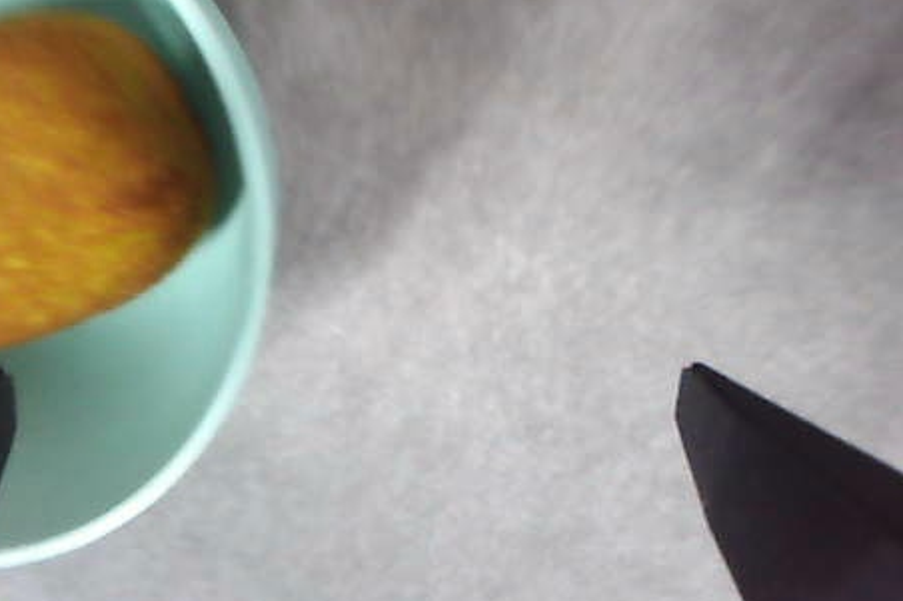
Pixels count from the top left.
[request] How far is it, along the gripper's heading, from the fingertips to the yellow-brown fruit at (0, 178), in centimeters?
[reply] Looks like 3.1 centimeters.
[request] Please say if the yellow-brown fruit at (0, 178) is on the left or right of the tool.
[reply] Left, no doubt.
